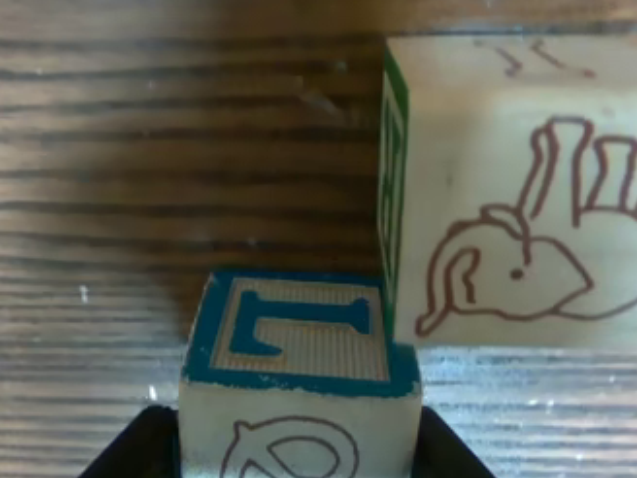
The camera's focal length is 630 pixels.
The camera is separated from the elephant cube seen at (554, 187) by 63 mm.
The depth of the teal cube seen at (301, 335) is 85 mm.
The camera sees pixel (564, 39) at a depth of 82 mm.
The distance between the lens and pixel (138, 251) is 101 mm.
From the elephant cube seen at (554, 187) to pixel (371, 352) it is 33 mm.
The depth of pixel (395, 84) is 73 mm.
